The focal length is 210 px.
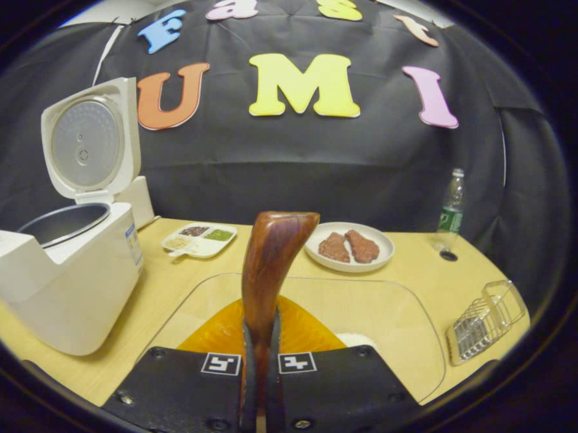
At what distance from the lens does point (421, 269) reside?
36.9 centimetres

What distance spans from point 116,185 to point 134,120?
11.9 centimetres

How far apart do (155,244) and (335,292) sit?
1.380ft

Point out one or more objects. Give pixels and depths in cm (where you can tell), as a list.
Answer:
- wooden spoon (267, 274): 8.5 cm
- clear tray (393, 315)
- wire chopstick holder (484, 318)

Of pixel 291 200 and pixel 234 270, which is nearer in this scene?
pixel 234 270

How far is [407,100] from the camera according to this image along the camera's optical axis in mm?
530

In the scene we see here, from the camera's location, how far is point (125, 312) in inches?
8.05

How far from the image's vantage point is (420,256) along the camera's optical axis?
423 mm

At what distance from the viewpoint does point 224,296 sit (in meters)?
0.289

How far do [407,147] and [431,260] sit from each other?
16.59 inches

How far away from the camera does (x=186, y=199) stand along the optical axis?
650 mm

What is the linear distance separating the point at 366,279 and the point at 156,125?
2.631ft

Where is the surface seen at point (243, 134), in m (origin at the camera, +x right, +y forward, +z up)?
(-0.133, 0.595, 0.290)

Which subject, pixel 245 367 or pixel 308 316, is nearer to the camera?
pixel 245 367

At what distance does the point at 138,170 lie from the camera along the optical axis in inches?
10.02

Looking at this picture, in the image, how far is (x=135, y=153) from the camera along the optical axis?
234 mm

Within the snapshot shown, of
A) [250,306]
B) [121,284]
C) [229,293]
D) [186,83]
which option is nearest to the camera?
[250,306]

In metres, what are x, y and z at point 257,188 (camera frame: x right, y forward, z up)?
(-0.098, 0.647, 0.102)
